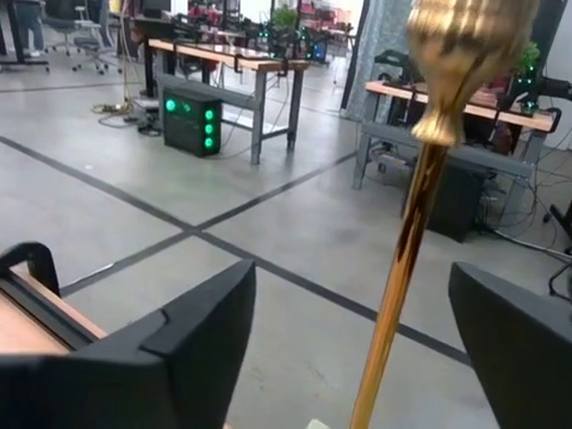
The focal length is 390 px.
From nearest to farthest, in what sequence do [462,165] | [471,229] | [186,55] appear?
[462,165], [471,229], [186,55]

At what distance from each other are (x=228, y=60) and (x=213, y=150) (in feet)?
2.57

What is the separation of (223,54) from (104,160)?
50.00 inches

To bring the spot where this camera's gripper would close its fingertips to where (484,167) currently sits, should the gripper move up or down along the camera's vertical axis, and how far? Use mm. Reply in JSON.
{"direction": "up", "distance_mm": 323}

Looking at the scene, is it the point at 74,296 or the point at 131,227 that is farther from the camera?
the point at 131,227

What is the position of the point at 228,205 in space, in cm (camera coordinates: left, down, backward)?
(38.0, -6.1, -264.9)

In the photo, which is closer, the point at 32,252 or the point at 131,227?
the point at 32,252

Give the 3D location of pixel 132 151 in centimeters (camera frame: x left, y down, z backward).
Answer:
(126.7, -52.3, -334.8)

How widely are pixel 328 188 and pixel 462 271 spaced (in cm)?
297.5

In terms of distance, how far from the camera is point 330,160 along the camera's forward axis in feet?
11.87

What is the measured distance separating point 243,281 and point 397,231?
2.54 m

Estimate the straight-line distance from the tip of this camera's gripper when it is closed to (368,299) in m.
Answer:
1.84

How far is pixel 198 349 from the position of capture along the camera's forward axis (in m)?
0.07

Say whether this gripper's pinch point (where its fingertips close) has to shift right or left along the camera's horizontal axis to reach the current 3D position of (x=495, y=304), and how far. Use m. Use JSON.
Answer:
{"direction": "right", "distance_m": 0.025}

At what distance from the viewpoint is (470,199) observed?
2.37 metres

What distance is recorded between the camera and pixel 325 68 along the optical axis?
5834 millimetres

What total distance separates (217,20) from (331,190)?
6.831 feet

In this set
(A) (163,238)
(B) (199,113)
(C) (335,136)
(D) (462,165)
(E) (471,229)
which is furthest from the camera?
(C) (335,136)

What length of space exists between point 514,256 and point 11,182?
3.25 metres

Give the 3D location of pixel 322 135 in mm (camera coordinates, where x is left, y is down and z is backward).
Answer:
(-419, -892, -4335)

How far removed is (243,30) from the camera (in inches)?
140.76

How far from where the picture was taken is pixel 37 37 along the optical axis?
18.092 ft

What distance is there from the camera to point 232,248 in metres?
2.18

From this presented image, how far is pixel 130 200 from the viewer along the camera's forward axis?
257.5cm

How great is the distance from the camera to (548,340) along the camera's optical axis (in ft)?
0.21

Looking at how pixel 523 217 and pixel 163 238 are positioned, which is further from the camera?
pixel 523 217

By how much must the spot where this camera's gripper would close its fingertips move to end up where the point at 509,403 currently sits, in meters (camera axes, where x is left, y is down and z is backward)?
(-0.026, 0.021, 0.032)
